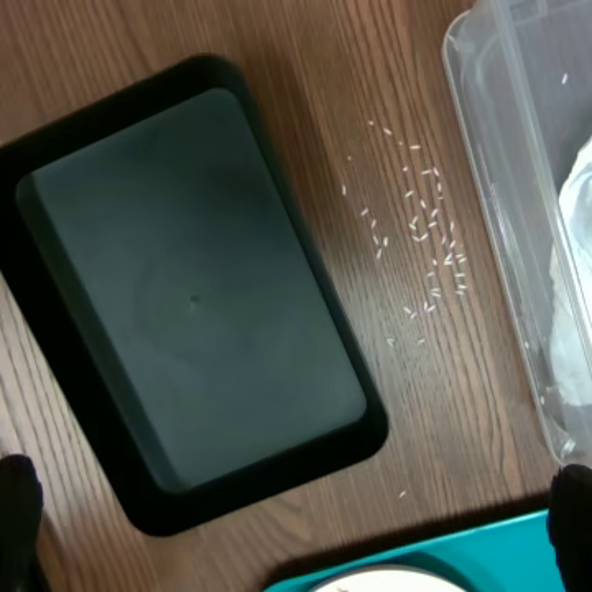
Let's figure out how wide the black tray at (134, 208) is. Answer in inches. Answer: Looks like 7.5 inches.
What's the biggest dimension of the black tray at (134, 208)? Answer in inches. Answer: It comes to about 11.2 inches.
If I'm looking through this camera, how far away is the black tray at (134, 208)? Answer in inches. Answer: About 14.3 inches from the camera.
